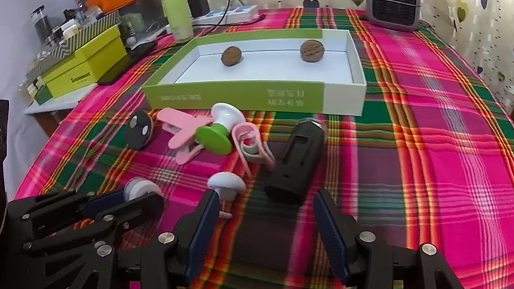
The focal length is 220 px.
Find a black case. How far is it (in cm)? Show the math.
Pixel: (296, 160)
Endpoints: (282, 155), (316, 170)
Span in the image = √((316 - 282)² + (170 - 155)²) = 37 px
Real span ≈ 2.5 cm
Distance from the camera = focal length · real span / span in the image = 220 · 2.5 / 37 = 14.9 cm
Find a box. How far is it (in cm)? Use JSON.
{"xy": [252, 97], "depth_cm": 20.4}
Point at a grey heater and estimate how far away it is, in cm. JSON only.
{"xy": [393, 0], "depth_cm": 31.3}
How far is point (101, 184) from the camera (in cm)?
17.8
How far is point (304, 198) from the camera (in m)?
0.138
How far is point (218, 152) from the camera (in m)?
0.180
